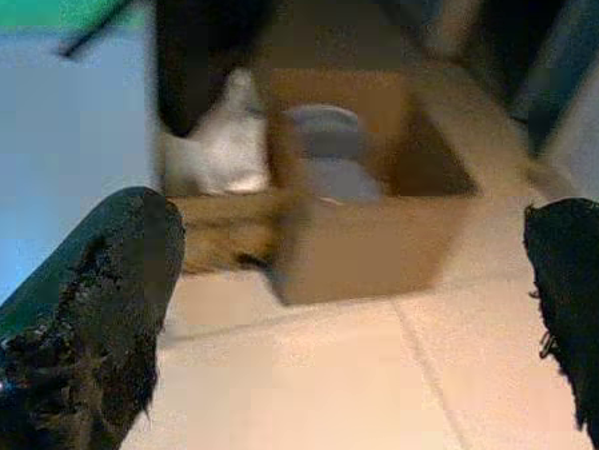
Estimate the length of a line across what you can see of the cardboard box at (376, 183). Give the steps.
Actual size: about 32.6 cm
Endpoints: (279, 186), (471, 181)
Size in pixels = sqrt((471 - 279)^2 + (186 - 181)^2) = 192 px
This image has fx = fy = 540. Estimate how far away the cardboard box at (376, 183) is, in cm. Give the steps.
Distance = focal length * actual size / size in pixels = 540 * 32.6 / 192 = 91.7 cm
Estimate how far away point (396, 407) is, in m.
0.888
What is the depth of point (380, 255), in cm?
94.2
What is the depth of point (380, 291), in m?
1.010
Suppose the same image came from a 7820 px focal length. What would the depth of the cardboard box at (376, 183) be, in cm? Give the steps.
Distance = focal length * actual size / size in pixels = 7820 * 32.6 / 192 = 1327.8 cm
